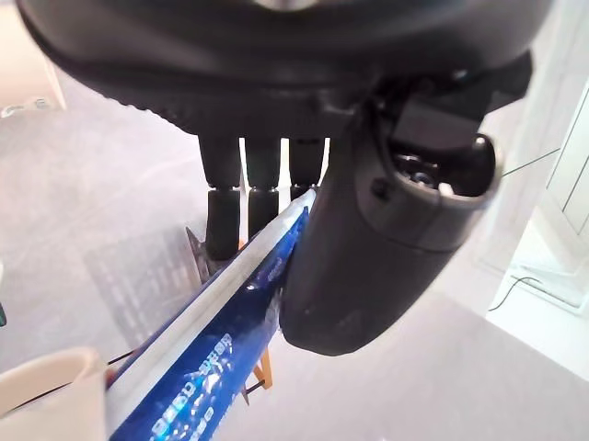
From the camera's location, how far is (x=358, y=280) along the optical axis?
0.068 metres

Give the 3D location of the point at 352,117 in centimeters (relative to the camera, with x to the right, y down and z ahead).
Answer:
(1.1, -2.2, 5.5)

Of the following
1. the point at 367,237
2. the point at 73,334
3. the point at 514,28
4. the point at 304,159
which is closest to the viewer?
the point at 514,28

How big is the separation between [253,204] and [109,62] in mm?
86

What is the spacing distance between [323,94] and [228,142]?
2.77 inches

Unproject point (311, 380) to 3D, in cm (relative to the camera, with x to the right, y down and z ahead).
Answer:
(4.1, 39.9, 72.6)

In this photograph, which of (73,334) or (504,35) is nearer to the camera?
(504,35)

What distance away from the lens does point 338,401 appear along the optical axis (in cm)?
78.2

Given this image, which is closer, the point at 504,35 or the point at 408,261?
the point at 504,35

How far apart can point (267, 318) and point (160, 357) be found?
0.033 meters

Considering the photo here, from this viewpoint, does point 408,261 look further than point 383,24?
Yes

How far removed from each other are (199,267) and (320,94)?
1.311 feet

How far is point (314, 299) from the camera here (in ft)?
0.247

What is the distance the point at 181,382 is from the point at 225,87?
2.46 inches

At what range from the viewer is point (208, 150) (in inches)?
4.43

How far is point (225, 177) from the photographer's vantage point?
0.391 ft

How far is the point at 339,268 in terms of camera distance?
0.068 m

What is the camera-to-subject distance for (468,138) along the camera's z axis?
52 mm

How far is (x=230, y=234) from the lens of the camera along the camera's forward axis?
0.126 meters

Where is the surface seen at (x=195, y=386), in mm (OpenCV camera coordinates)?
(-23, 37, 64)

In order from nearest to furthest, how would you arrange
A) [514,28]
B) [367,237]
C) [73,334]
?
1. [514,28]
2. [367,237]
3. [73,334]

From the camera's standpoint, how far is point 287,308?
3.28 inches
